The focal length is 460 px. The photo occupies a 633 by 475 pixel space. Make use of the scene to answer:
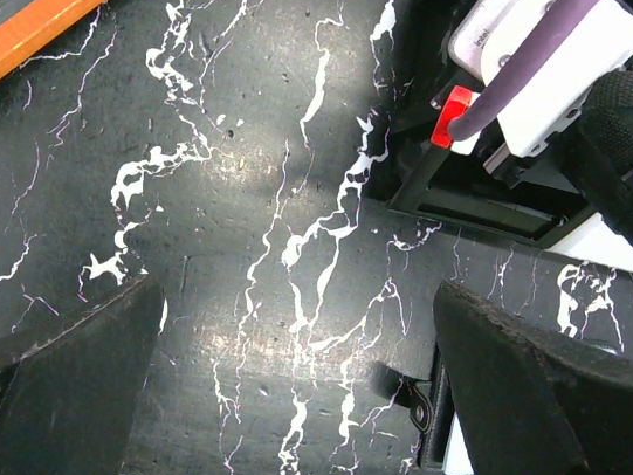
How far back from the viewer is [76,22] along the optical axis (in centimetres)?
25.0

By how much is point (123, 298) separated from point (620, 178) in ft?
0.641

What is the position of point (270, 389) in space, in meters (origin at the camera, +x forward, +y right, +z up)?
(0.293, -0.029, -0.097)

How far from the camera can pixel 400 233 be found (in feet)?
1.027

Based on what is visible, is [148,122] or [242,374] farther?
[242,374]

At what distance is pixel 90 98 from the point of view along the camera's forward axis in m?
0.255

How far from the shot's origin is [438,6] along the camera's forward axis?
0.290 meters

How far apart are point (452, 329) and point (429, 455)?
0.232 m

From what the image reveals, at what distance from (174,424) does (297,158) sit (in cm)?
18.1

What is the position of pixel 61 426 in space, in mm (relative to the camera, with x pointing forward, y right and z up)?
(87, -50, -37)

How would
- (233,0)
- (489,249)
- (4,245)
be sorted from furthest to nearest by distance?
(489,249) > (233,0) > (4,245)

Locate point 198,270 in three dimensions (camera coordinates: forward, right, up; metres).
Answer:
(0.277, -0.072, -0.020)

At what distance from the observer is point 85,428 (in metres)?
0.097

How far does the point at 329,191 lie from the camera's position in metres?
0.297

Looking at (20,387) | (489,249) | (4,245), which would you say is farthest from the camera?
(489,249)

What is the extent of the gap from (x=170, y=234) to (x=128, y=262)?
0.029 m

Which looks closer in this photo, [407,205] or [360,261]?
[407,205]

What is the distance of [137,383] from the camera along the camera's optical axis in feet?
0.417

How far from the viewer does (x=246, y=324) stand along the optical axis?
0.941 feet

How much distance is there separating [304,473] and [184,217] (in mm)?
185

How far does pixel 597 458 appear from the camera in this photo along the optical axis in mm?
68

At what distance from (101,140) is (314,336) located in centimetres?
17.6

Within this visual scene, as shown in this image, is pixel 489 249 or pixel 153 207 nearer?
pixel 153 207
